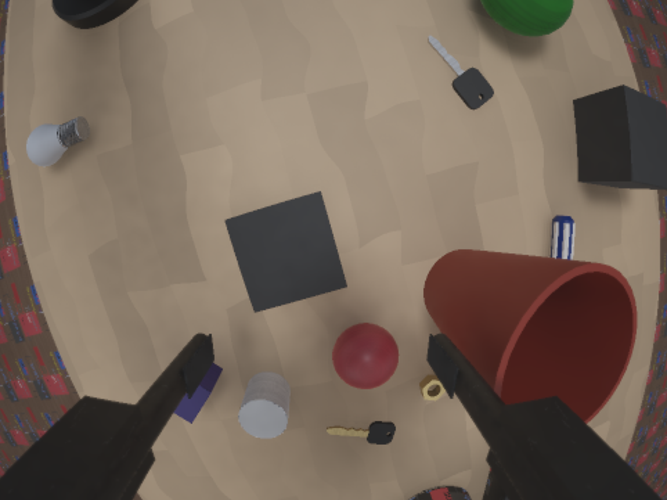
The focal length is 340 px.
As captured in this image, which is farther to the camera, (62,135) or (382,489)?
(382,489)

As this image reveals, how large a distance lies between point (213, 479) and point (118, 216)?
0.219m

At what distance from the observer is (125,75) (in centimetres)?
17.9

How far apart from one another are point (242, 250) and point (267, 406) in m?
0.093

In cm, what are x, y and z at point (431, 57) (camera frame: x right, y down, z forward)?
(6.4, -12.5, 19.2)

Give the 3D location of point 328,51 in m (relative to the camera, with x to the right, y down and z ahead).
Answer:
(-0.002, -0.123, 0.188)

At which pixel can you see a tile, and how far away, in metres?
[287, 252], 0.200 metres

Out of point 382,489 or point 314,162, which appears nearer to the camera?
point 314,162

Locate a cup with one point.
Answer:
[555,340]

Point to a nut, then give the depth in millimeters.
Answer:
[432,392], 221 millimeters

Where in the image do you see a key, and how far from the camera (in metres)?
[371, 434], 0.223 metres

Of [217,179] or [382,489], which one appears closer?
[217,179]

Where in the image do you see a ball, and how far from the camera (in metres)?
(366, 356), 0.176 metres

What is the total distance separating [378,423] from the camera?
0.223 m

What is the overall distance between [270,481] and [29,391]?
5.571ft

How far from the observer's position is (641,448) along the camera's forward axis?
1.415 m

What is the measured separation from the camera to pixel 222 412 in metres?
0.216

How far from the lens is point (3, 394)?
1058mm

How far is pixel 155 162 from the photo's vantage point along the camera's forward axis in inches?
7.48

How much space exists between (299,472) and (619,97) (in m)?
0.358

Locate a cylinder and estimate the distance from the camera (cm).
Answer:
(266, 405), 17.9 cm

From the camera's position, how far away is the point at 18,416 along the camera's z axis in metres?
1.080

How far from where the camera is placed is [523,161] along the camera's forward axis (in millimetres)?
206
